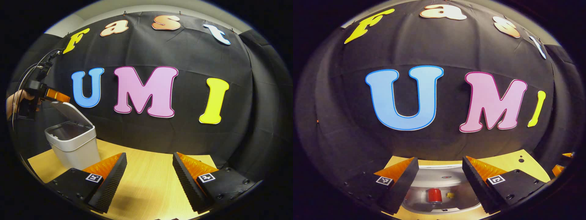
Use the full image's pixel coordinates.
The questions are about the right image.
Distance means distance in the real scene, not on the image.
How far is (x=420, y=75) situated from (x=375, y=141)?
511 mm

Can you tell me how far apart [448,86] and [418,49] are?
21.5 centimetres

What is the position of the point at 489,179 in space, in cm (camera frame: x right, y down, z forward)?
(4.7, 7.3, 6.0)

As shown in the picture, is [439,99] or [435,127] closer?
[439,99]

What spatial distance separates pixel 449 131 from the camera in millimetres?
465

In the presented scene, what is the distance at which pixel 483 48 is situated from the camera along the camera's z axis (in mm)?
316

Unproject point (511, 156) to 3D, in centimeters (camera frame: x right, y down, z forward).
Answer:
(60.3, 43.7, 55.5)

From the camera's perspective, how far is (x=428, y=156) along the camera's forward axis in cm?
55.6

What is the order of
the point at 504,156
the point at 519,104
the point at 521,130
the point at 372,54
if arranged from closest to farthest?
the point at 372,54
the point at 519,104
the point at 521,130
the point at 504,156

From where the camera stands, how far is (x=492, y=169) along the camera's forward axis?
0.084 meters

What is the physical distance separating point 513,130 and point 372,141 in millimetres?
888

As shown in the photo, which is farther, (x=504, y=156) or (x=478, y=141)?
(x=504, y=156)

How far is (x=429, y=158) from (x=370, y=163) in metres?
0.538

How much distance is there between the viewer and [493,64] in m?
0.342

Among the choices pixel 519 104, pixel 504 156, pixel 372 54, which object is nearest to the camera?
pixel 372 54

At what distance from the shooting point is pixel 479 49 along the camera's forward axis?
32.0cm

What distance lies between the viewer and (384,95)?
0.360m

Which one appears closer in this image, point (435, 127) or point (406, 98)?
point (406, 98)

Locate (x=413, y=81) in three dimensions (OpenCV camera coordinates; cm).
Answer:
(-10.0, -12.5, 35.7)

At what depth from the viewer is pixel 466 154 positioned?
0.559 metres

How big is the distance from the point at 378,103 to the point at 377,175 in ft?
1.279

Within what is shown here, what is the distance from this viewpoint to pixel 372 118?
0.410 meters

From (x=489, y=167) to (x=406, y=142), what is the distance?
47.5cm
